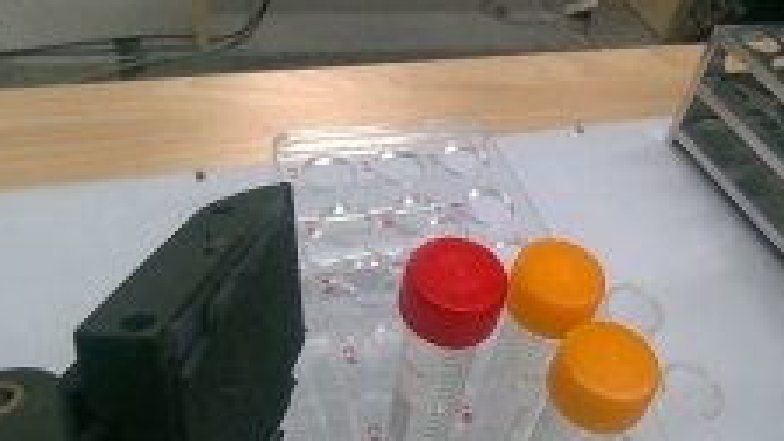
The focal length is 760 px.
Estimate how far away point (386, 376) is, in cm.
19.8
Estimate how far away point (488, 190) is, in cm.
26.0
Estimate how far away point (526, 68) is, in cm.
49.7
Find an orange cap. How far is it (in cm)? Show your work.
Position in the image: (607, 369)
Endpoints: (580, 425), (627, 332)
Size in the image = √((627 − 580)² + (425 − 332)²) = 104 px
Physical size ≈ 2.1 cm
Depth = focal length × physical size ÷ size in the image = 760 × 2.1 ÷ 104 = 15.3 cm
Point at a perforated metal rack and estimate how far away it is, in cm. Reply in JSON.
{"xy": [778, 82], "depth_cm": 35.3}
